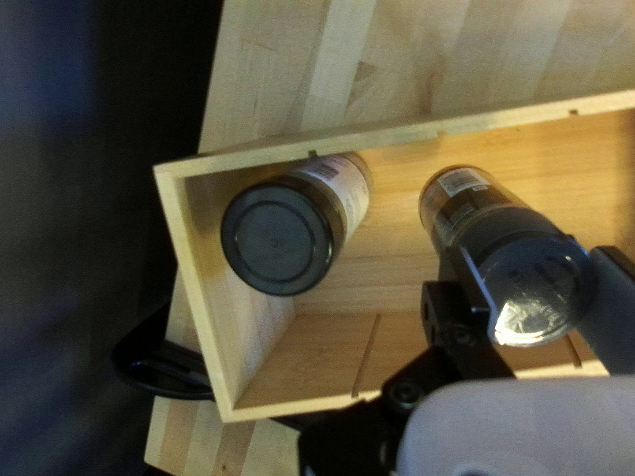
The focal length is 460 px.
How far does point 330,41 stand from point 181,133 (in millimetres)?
331

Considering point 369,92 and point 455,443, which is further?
point 369,92

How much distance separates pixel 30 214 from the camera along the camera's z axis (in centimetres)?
42.1

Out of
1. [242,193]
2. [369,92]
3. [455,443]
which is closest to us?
[455,443]

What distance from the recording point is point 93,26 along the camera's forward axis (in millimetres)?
422

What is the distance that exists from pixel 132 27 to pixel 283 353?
0.356 metres

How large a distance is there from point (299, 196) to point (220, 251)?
79mm

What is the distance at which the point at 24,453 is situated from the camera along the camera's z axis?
507 mm

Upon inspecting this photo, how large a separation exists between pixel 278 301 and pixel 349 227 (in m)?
0.124

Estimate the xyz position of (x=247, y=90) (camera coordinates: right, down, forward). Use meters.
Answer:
(-0.050, -0.105, 0.336)

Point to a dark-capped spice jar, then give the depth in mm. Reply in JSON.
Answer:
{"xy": [534, 289], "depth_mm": 151}

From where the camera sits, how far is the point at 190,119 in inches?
23.44

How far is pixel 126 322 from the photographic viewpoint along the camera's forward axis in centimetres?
61.4

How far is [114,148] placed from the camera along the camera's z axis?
0.493 meters

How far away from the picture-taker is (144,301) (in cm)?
63.3

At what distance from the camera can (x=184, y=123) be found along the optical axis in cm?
58.9

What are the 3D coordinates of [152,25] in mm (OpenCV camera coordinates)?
(-168, -217, 487)

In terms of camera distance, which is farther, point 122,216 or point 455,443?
point 122,216
